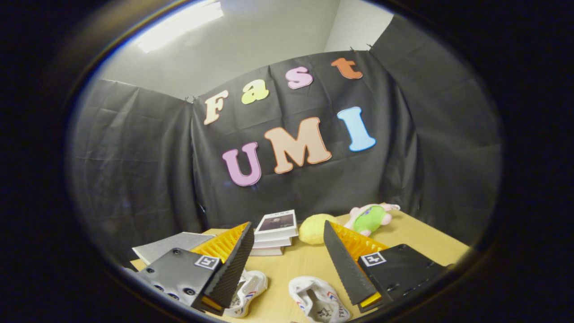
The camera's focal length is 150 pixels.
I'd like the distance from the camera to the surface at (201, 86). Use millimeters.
around 1107 mm

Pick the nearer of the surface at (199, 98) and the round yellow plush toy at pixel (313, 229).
the round yellow plush toy at pixel (313, 229)

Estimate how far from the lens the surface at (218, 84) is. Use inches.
around 43.6 in

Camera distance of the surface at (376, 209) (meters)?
around 0.413 m

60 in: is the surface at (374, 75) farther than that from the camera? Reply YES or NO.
NO

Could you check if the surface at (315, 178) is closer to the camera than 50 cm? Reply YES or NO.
NO

